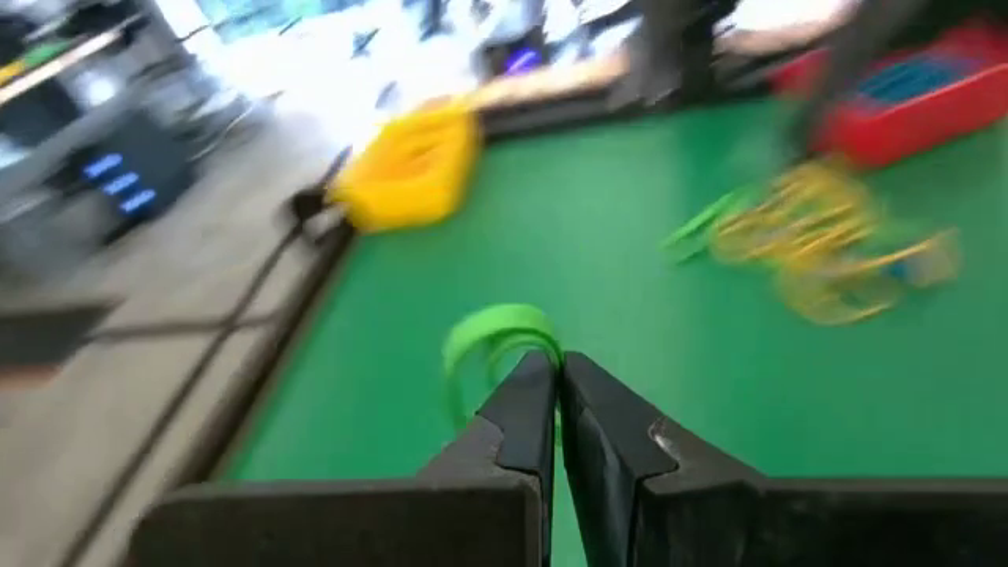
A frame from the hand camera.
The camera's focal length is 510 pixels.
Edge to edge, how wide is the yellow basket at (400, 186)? 17.7 centimetres
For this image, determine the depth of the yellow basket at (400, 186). 47.2 centimetres
